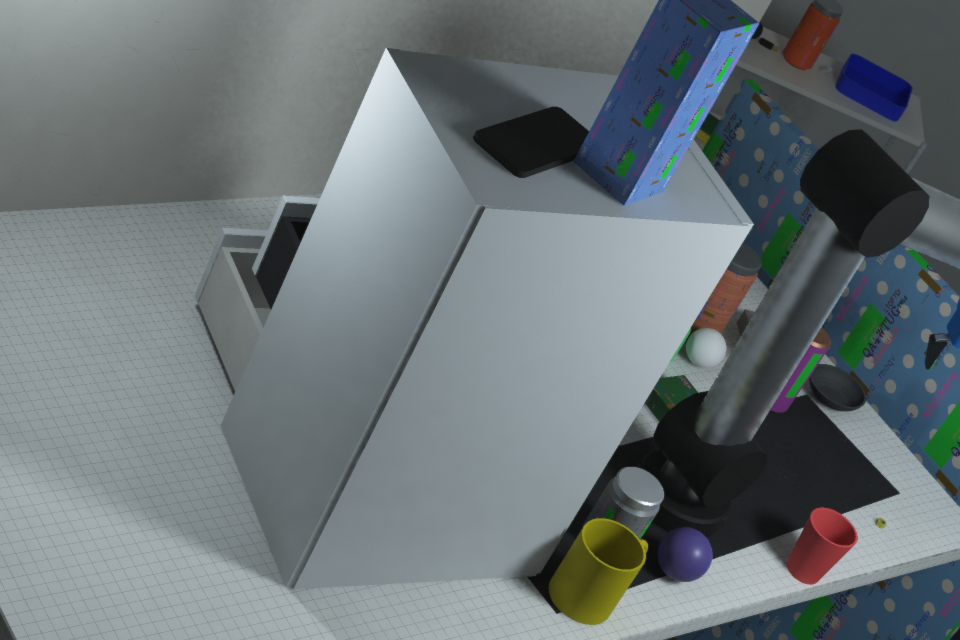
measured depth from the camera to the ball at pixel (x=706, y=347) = 2.69 metres.
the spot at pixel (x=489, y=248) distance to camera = 1.82 metres.
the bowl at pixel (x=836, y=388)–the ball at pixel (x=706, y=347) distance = 0.25 metres.
